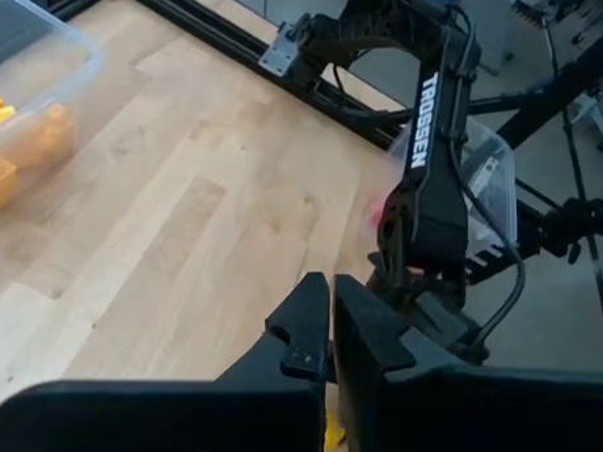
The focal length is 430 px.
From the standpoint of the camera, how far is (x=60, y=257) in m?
0.455

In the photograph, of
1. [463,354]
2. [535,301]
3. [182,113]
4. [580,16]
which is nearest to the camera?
[463,354]

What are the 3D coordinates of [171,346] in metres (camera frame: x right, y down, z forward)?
(-0.144, 0.133, 0.459)

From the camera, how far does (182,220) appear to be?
21.71 inches

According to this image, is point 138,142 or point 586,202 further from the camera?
point 586,202

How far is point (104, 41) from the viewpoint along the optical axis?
26.13 inches

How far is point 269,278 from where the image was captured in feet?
1.852

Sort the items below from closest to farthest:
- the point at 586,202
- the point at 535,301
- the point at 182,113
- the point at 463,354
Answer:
the point at 463,354 < the point at 182,113 < the point at 586,202 < the point at 535,301

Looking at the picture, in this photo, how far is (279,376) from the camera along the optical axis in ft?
0.197

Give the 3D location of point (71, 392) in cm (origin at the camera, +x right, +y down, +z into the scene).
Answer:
(-2.0, 1.5, 3.6)

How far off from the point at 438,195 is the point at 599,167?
4377mm

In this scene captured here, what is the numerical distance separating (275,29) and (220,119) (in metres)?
0.322

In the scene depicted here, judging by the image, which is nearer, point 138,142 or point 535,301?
point 138,142

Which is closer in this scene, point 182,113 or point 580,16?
point 182,113

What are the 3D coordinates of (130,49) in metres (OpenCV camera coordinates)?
(-0.282, -0.291, 0.682)

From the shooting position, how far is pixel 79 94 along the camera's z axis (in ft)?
1.462

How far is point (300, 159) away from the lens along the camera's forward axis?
2.371 feet

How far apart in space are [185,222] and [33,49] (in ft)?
1.104

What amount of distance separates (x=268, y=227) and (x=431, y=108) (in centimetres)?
29.0

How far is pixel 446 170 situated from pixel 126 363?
37.0 centimetres

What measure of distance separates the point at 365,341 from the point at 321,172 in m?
0.665

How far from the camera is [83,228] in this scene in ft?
1.588

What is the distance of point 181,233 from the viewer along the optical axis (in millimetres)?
540
